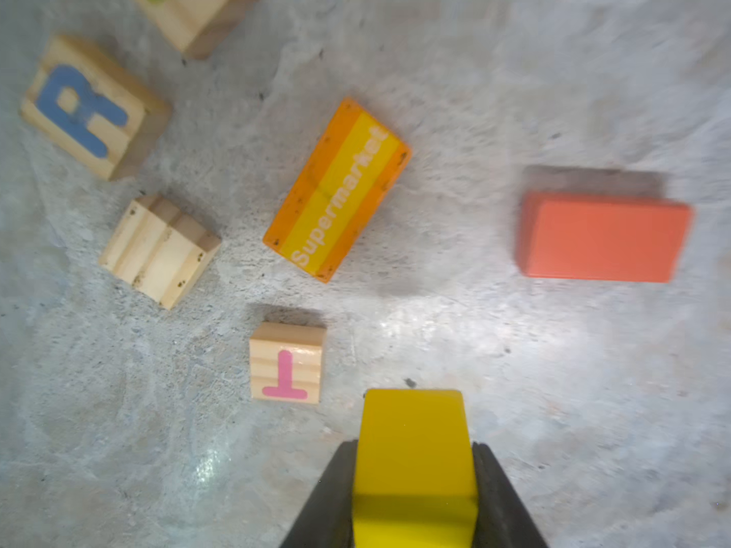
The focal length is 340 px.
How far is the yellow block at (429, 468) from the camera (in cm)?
8.1
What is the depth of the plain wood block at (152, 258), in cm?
12.4
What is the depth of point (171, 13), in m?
0.102
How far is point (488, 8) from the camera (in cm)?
11.7
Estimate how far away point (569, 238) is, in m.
0.131
